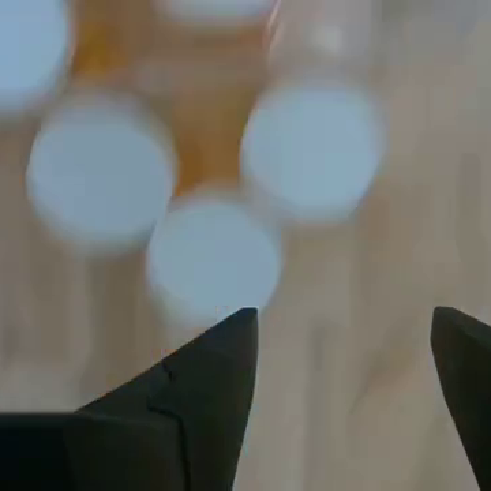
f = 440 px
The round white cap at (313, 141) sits 6.3 cm from the gripper's fingertips.
